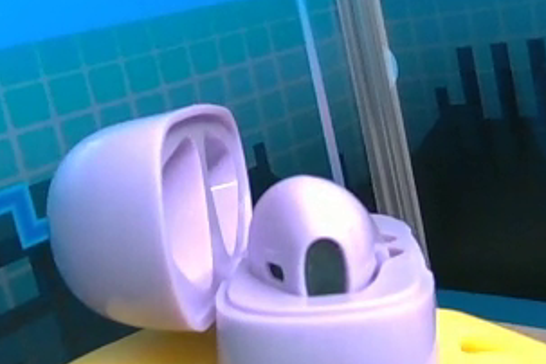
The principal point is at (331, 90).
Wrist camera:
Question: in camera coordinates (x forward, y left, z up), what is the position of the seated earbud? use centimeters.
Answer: (6.4, 0.2, -1.5)

